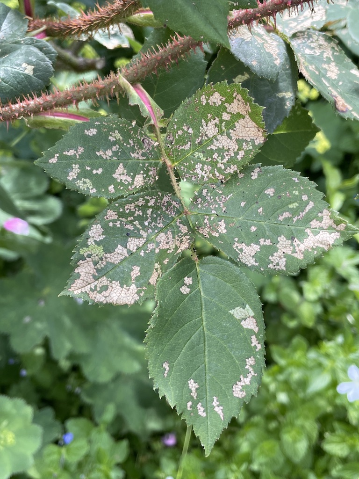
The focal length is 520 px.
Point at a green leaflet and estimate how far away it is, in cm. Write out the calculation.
Position in the image: (206, 343)
Endpoints: (204, 258), (207, 453)
Size in pixels = sqrt((207 - 204)^2 + (453 - 258)^2) = 195 px
Actual size: about 5.8 cm
Depth = focal length * actual size / size in pixels = 520 * 5.8 / 195 = 15.5 cm
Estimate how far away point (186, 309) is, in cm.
15.7
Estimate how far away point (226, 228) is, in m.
0.163
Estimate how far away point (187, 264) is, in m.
0.163
